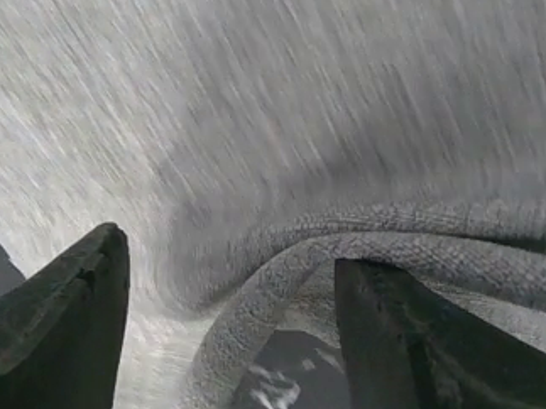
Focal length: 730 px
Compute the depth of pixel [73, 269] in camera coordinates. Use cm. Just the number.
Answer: 11.4
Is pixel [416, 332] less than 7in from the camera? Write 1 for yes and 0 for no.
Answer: 1
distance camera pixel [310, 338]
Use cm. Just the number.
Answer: 18.1
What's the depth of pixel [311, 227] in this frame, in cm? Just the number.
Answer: 14.8
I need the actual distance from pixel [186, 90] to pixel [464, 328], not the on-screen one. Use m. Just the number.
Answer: 0.071
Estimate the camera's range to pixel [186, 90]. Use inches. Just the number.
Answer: 5.5
